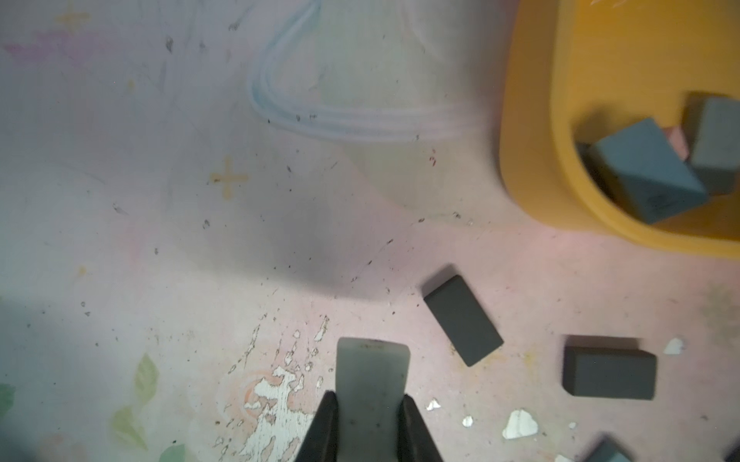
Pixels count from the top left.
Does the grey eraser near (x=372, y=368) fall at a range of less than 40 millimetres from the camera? no
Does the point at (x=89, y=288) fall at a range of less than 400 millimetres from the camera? yes
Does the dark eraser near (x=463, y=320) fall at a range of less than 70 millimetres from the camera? no
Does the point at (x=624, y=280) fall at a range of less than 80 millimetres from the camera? no
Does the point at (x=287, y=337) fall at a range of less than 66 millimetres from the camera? no
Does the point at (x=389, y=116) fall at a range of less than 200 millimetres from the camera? yes
